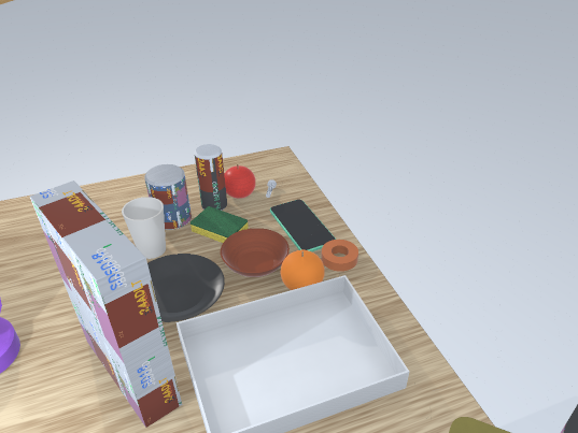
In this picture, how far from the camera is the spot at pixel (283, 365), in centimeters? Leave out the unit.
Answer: 79.3
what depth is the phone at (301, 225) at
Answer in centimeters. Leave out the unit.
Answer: 105.7
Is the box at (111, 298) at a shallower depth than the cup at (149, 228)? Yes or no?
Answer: yes
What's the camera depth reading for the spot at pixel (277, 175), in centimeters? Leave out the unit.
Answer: 121.4
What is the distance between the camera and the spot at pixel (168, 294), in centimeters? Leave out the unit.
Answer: 91.4
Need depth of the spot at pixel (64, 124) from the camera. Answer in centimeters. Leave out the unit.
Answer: 269.6
